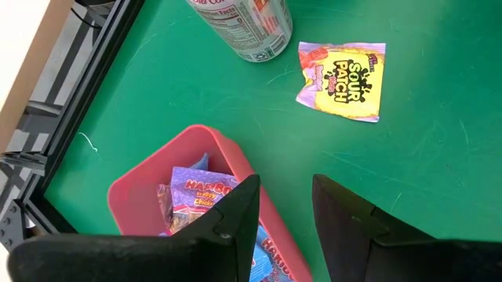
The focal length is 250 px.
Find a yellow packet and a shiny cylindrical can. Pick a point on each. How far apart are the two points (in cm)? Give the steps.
Yellow packet: pixel (340, 92), depth ≈ 22.7 cm
Shiny cylindrical can: pixel (252, 23), depth ≈ 18.7 cm
Offset across the image ≈ 9.1 cm
Depth offset = 22.7 - 18.7 = 4.0 cm
Total distance = √(offset across the image² + depth offset²) = √(9.1² + 4.0²) = 9.9 cm
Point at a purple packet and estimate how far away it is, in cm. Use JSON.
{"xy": [199, 186], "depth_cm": 24.3}
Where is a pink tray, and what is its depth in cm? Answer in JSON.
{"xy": [133, 203], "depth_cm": 25.5}
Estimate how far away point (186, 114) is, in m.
0.292
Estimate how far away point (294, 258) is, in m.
0.217
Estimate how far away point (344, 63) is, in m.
0.229
